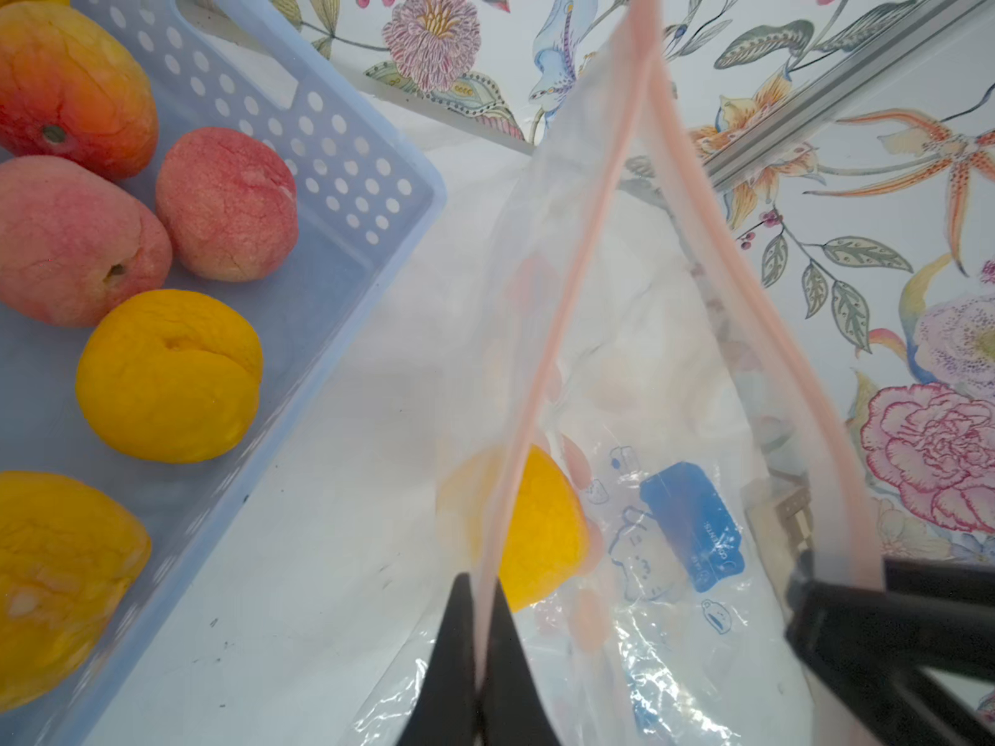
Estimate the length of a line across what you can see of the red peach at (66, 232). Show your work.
True size ≈ 5.4 cm
Opposite edges: (23, 313), (97, 176)
Size in the image = √((97 - 23)² + (313 - 176)²) = 156 px
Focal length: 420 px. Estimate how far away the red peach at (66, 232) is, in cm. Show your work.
Distance = focal length × true size / size in the image = 420 × 5.4 / 156 = 14.5 cm
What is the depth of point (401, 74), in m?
0.393
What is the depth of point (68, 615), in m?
0.120
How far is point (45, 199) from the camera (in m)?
0.146
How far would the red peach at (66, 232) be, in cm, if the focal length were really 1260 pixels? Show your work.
Distance = focal length × true size / size in the image = 1260 × 5.4 / 156 = 43.6 cm
